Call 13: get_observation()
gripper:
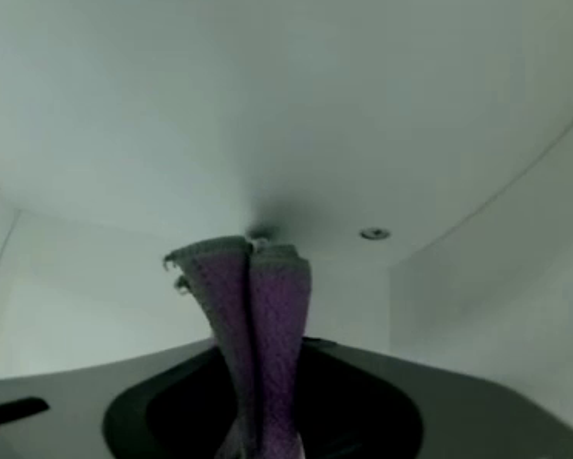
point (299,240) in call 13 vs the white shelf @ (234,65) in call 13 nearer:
white shelf @ (234,65) in call 13
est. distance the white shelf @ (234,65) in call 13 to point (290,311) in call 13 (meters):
0.09
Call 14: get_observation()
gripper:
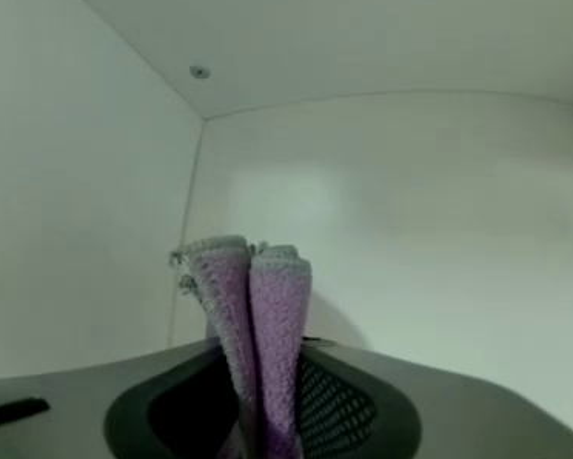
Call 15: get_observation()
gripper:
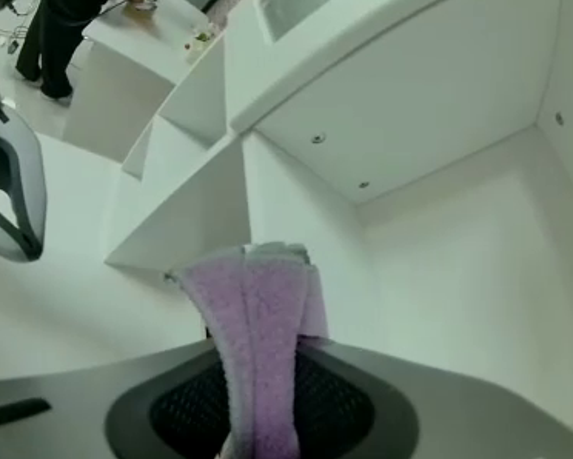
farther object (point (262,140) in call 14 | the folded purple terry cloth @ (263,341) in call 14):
point (262,140) in call 14
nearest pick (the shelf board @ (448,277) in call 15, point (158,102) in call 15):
shelf board @ (448,277) in call 15
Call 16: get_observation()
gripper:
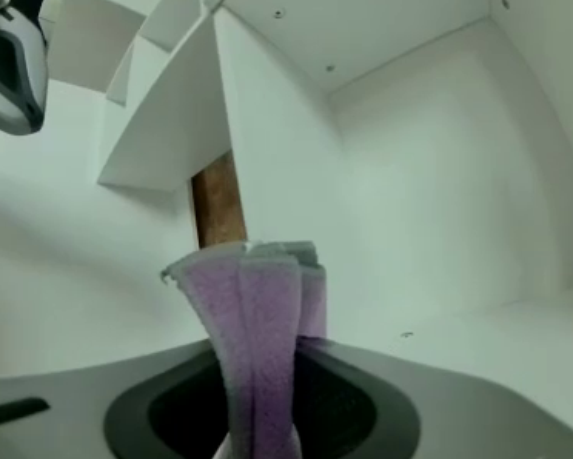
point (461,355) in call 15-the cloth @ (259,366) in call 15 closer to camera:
cloth @ (259,366) in call 15
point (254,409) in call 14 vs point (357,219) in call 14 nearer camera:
point (254,409) in call 14
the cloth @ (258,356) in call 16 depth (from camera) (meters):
0.08
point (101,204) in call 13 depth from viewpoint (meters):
0.13
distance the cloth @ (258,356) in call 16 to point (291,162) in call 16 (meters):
0.17
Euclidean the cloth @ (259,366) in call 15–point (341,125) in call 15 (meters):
0.21
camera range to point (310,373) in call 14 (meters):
0.09
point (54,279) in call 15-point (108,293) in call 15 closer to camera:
point (54,279) in call 15
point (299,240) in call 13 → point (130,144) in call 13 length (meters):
0.11
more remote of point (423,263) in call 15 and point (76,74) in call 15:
point (76,74) in call 15
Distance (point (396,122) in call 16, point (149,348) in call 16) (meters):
0.70
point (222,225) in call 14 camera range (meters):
0.19
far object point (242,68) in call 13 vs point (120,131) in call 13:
point (120,131) in call 13
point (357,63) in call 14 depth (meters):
0.15
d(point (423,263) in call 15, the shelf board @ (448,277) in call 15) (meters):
0.04
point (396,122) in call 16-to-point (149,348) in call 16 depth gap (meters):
0.16
